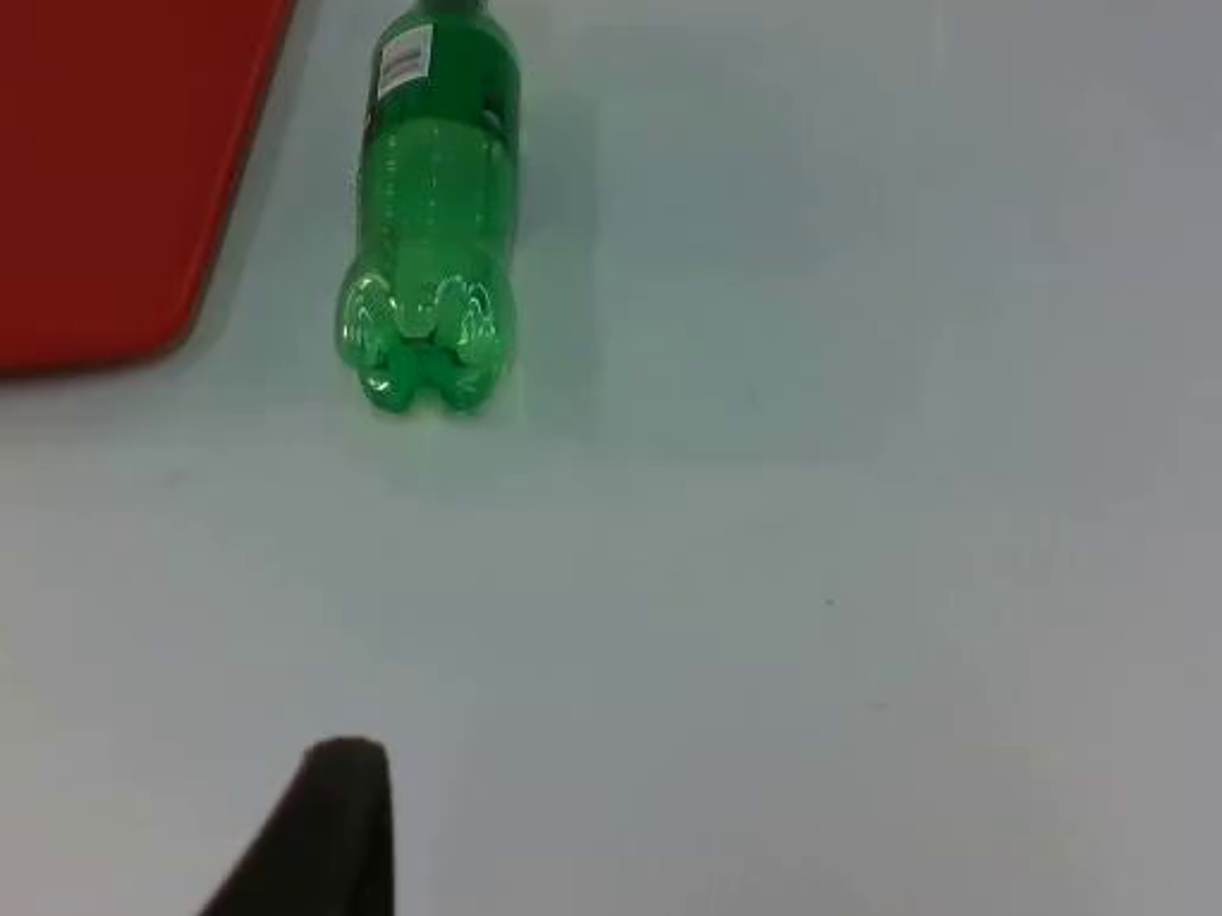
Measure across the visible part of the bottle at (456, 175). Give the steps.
Physical size ≈ 5.6 cm
Endpoints: (359, 174), (514, 177)
Size in pixels = √((514 - 359)² + (177 - 174)²) = 155 px
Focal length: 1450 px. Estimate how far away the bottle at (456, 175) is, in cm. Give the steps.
Depth = focal length × physical size / size in pixels = 1450 × 5.6 / 155 = 52.4 cm
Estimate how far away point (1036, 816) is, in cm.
40.4
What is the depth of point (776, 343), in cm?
52.4
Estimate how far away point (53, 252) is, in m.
0.57
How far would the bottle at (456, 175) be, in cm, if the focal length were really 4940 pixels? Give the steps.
Depth = focal length × physical size / size in pixels = 4940 × 5.6 / 155 = 178.5 cm
